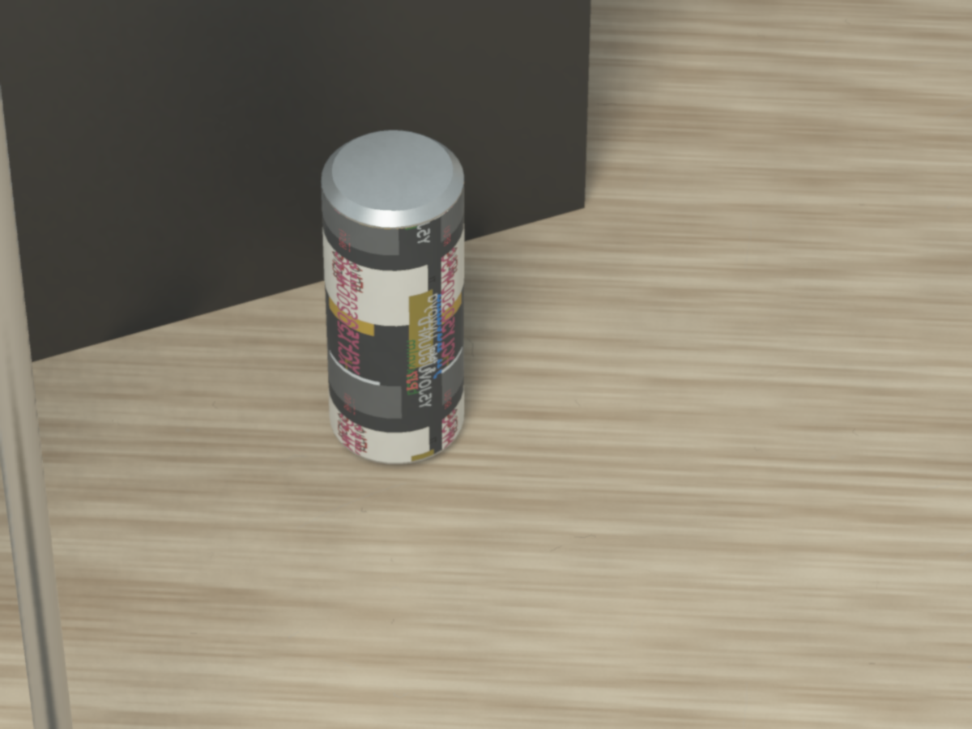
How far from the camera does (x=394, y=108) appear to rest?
1.515 metres

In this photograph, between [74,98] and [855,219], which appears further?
[855,219]

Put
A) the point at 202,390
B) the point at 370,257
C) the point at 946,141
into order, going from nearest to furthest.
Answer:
the point at 370,257 < the point at 202,390 < the point at 946,141

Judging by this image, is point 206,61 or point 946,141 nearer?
point 206,61

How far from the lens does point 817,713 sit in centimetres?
140.1

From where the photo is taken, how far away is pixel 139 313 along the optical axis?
153.5 cm

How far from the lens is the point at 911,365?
153.1 centimetres

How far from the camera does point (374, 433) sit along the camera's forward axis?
1474 mm

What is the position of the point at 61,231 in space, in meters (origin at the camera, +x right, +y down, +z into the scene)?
(-0.166, -0.052, 1.488)

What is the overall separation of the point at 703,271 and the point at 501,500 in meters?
0.154

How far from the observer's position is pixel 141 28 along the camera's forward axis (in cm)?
143.5

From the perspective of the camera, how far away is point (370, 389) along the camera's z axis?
4.783ft

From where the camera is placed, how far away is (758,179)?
161.0cm

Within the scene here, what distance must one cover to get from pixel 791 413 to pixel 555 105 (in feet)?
0.526

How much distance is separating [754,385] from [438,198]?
0.613 feet

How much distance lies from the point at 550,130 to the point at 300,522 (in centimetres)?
20.5

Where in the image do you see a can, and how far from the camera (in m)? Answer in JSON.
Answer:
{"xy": [394, 296], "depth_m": 1.421}

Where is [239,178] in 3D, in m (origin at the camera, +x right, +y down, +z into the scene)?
(-0.098, -0.074, 1.507)
